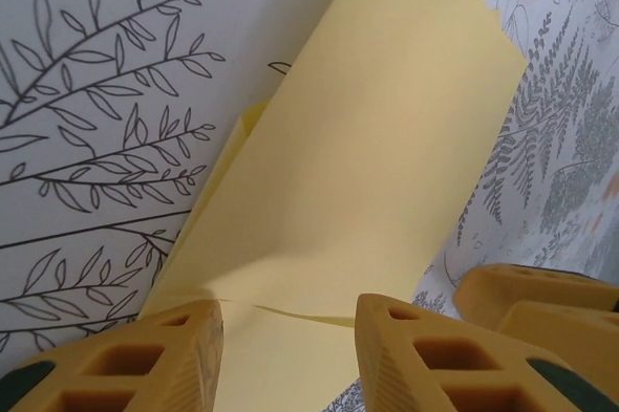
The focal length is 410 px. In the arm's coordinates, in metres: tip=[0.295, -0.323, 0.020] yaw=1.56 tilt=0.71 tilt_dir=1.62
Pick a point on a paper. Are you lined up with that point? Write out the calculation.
Paper: pixel (323, 214)
Going straight down, the gripper lands at: (261, 294)
Error right in the picture ≈ 0.021 m
Error up in the picture ≈ 0.014 m
Picture right, in the arm's axes = (cos(yaw), sin(yaw)) = (cos(1.56), sin(1.56)) = (0.011, 1.000)
Picture up, in the arm's axes = (-sin(yaw), cos(yaw)) = (-1.000, 0.011)
Move = error right × picture right + error up × picture up = 0.021 × (0.011, 1.000) + 0.014 × (-1.000, 0.011) = (-0.014, 0.021) m
Target = tip + move = (0.295, -0.323) + (-0.014, 0.021) = (0.281, -0.302) m
Length of the move = √((-0.014)² + 0.021²) = 0.025 m
Lined up (within 0.02 m)? 0.025 ≥ 0.02, so no
